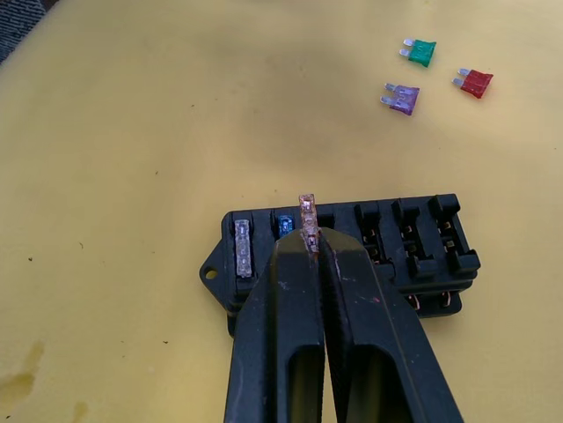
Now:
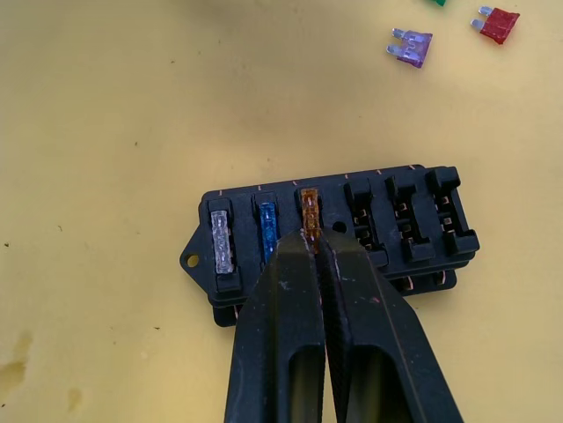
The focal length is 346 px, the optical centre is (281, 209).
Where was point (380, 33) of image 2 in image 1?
[374, 87]
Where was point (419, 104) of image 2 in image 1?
[412, 145]
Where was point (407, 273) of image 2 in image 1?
[413, 290]
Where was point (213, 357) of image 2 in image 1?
[222, 372]
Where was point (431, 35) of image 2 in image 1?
[418, 89]
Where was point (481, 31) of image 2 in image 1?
[461, 87]
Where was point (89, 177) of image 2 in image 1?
[112, 199]
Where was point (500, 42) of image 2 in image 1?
[479, 97]
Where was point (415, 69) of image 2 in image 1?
[406, 116]
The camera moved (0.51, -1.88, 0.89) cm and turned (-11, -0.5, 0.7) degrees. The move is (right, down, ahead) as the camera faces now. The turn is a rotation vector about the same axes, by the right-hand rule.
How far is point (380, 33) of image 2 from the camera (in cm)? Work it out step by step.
Match in image 1: (374, 87)
Lens distortion: small
Corrected for the turn = (374, 87) rotated by (11, 0.5, -0.7) degrees = (384, 4)
Disparity in y = 4 - 33 = -29 px
Pixels from centre = 4 - 209 = -205 px
Depth = (focal length * move down - pixels from centre * move ahead) / disparity = (346 * (-1.88) - (-205) * 0.89) / (-29) = (-650.48 - (-182.45)) / (-29) = -468.03 / (-29) = 16.1 cm
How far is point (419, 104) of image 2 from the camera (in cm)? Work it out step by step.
Match in image 1: (412, 145)
Lens distortion: small
Corrected for the turn = (412, 145) rotated by (11, 0.5, -0.7) degrees = (422, 71)
Disparity in y = 71 - 104 = -33 px
Pixels from centre = 71 - 209 = -138 px
Depth = (focal length * move down - pixels from centre * move ahead) / disparity = (346 * (-1.88) - (-138) * 0.89) / (-33) = (-650.48 - (-122.82)) / (-33) = -527.66 / (-33) = 16.0 cm
